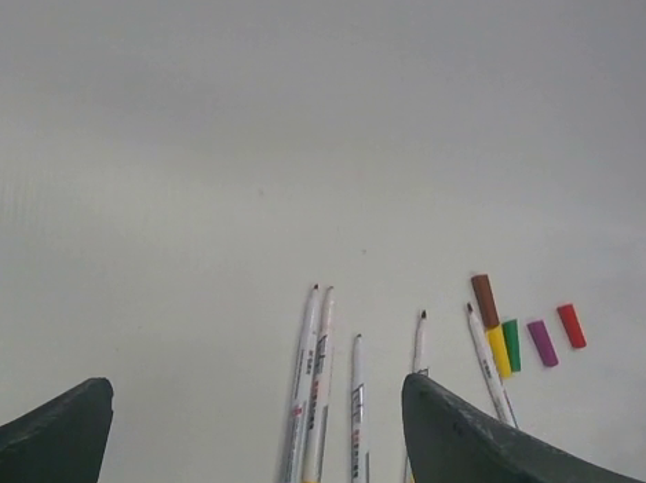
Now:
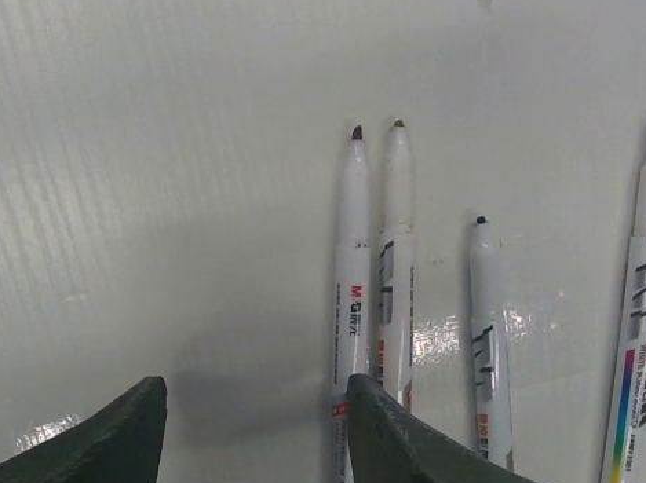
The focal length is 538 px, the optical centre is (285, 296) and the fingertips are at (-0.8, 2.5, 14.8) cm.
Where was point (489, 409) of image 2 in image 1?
[359, 427]
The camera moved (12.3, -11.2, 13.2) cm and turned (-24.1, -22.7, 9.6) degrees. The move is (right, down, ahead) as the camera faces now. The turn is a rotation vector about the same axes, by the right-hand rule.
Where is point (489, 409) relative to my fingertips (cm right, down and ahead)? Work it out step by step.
In image 1: (359, 427)
Lens distortion: small
Without the rotation = (359, 427) rotated by (24.1, 22.7, -9.6) degrees = (607, 161)
Parallax in y = 161 - 409 = -248 px
Pixels from centre = 161 - 296 = -135 px
Depth = (focal length · move down - pixels from centre · move ahead) / parallax = (538 · (-11.2) - (-135) · 13.2) / (-248) = (-6025.6 - (-1782)) / (-248) = -4243.6 / (-248) = 17.1 cm
Right of the camera = (x - centre x) · depth / focal length = (489 - 285) · 17.1 / 538 = 6.5 cm
Down from the camera = (y - centre y) · depth / focal length = (409 - 296) · 17.1 / 538 = 3.6 cm
From the fingertips = (right, down, depth) - fingertips = (6.5, 3.6, 17.1) - (-0.8, 2.5, 14.8) = (7.3, 1.1, 2.3) cm
Would the fingertips close on that exact spot? no
